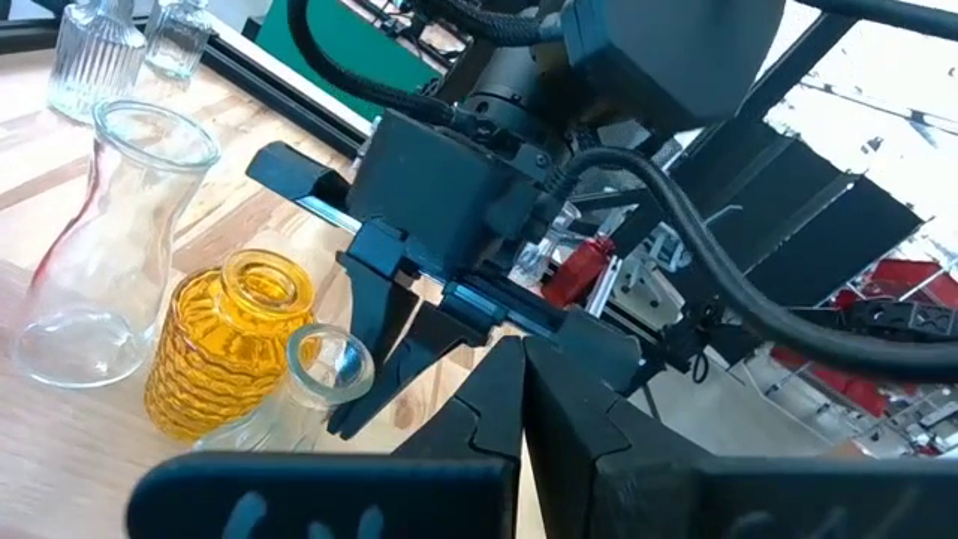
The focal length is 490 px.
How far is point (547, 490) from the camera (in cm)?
8.1
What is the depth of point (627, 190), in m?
0.745
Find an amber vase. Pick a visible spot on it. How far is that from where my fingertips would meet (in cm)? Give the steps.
Where the fingertips would meet: at (526, 358), depth: about 11.0 cm
Amber vase: at (241, 306), depth: about 22.4 cm
Forward = object depth - fingertip depth = 22.4 - 11.0 = 11.4 cm
Right of the fingertips: about -12.1 cm
Down from the fingertips: about -0.4 cm
Total distance = sqrt(forward^2 + right^2 + down^2) = sqrt(11.4^2 + (-12.1)^2 + (-0.4)^2) = 16.6 cm
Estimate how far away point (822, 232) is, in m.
3.426
